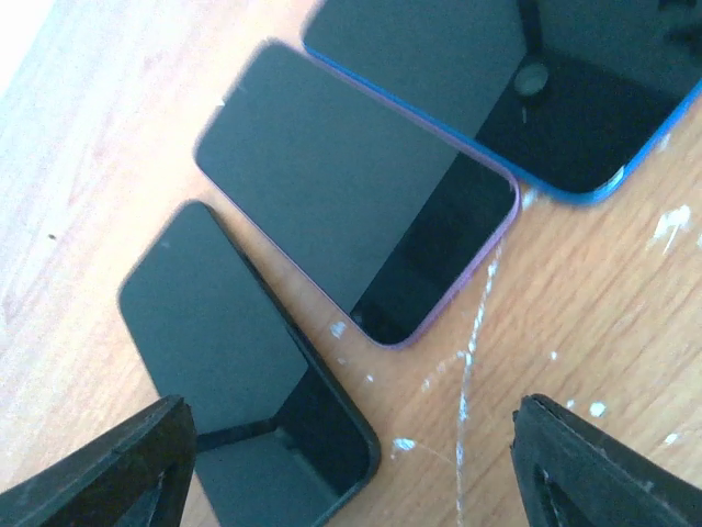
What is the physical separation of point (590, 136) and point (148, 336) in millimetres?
193

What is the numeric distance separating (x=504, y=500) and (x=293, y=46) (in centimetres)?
20.6

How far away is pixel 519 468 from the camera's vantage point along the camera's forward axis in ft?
0.307

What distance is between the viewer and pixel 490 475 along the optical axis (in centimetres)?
12.5

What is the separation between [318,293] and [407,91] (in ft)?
0.271

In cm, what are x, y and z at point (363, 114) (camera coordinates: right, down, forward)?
(0.6, -5.8, 16.5)

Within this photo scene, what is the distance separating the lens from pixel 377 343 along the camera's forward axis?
0.145m

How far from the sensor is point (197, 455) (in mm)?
170

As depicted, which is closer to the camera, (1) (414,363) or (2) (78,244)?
(1) (414,363)

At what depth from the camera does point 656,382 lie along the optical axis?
111 millimetres

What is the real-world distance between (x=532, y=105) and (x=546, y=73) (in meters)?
0.011

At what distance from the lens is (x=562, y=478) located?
74mm

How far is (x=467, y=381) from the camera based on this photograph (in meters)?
0.134

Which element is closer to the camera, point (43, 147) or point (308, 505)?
point (308, 505)

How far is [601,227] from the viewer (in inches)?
4.92

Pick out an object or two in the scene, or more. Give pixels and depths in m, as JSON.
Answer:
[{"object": "phones", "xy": [428, 258], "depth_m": 0.141}]

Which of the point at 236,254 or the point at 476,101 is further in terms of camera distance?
the point at 236,254

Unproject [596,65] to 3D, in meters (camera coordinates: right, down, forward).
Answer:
(0.075, -0.060, 0.128)
